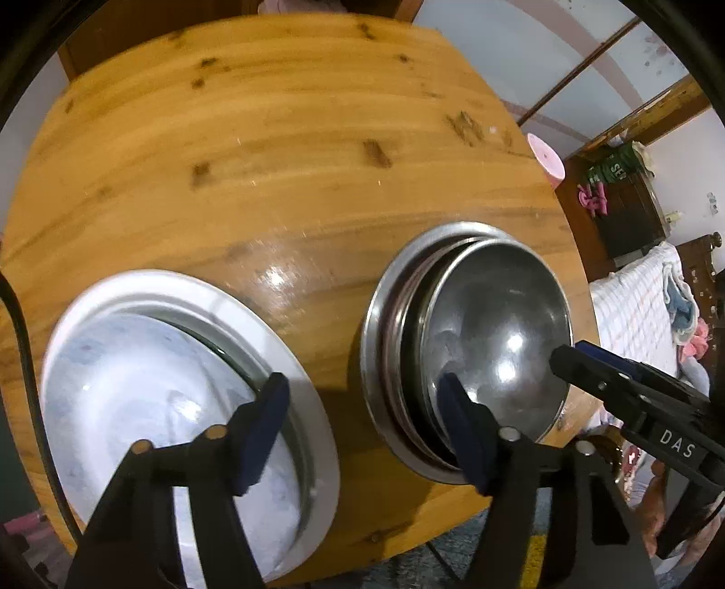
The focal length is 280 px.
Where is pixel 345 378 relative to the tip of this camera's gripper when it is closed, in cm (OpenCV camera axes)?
(-0.9, 1.0, 3.9)

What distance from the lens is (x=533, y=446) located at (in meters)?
0.063

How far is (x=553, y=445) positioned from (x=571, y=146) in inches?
74.08

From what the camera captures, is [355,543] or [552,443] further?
[552,443]

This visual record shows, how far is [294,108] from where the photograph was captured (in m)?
0.193

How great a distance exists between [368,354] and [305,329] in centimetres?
5.9

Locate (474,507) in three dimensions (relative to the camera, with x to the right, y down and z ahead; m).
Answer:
(0.096, 0.170, 0.177)

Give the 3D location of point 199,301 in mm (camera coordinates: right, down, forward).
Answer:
(-89, -3, 136)

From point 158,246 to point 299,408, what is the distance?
142 millimetres

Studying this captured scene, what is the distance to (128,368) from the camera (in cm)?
11.8

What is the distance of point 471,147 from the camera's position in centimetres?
23.7

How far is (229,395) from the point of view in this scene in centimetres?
12.8

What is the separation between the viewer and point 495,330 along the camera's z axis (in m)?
0.132

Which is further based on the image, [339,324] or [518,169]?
[518,169]

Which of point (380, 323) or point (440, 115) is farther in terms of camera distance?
point (440, 115)

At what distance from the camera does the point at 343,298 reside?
0.581 feet

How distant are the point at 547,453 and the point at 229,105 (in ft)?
1.005

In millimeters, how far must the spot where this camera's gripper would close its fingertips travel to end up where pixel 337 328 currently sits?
50

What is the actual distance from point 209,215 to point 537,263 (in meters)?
0.204

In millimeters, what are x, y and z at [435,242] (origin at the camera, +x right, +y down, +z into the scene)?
(38, -33, 138)

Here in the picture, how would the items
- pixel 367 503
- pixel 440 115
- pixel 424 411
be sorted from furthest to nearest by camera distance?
pixel 440 115, pixel 367 503, pixel 424 411

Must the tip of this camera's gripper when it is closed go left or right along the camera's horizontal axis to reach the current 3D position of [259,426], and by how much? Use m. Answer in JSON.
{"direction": "left", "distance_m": 0.033}

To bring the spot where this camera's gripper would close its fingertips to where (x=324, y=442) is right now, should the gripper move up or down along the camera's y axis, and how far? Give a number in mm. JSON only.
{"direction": "down", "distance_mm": 41}

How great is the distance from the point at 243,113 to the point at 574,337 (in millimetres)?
388

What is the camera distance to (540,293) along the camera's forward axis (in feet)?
0.440

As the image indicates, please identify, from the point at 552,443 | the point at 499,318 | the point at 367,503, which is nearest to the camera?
the point at 499,318

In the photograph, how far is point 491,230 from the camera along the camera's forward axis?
150 mm
